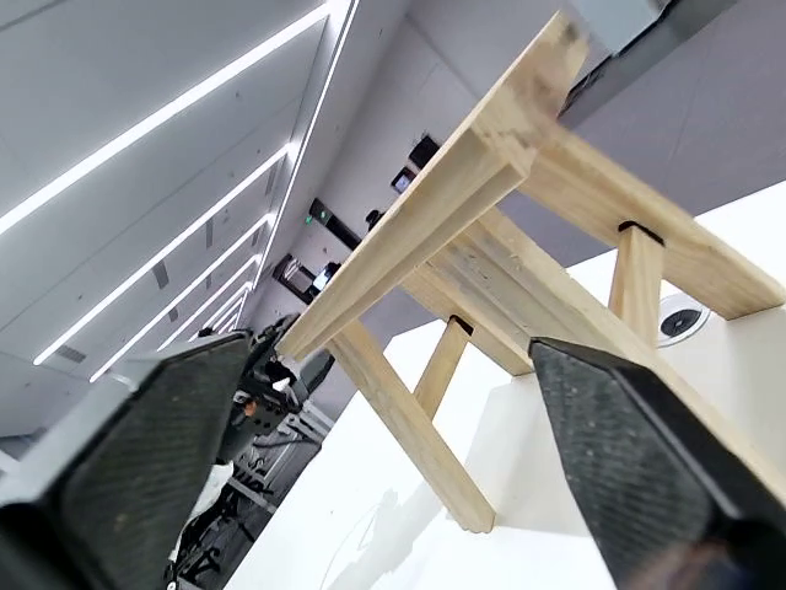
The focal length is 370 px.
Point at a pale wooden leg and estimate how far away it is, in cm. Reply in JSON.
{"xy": [353, 347], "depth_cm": 28.9}
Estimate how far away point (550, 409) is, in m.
0.090
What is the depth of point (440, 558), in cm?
32.0
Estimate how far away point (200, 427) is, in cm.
7.7
